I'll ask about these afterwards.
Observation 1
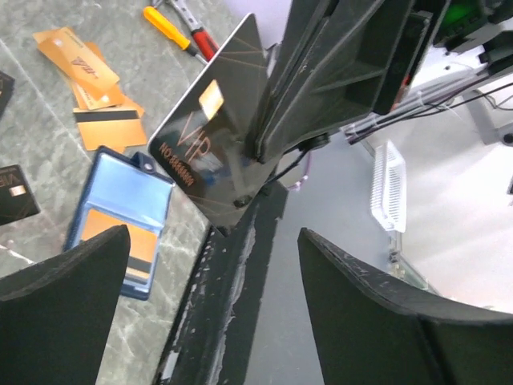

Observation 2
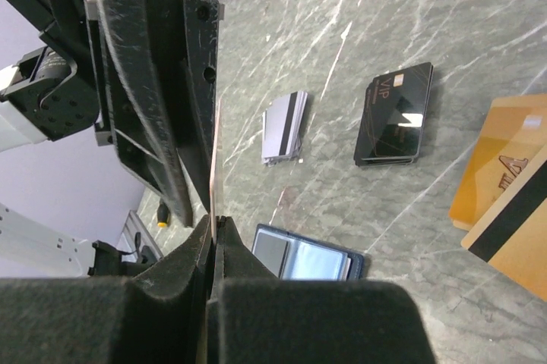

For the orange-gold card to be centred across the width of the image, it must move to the left.
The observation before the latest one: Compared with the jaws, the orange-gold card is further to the left in the image.
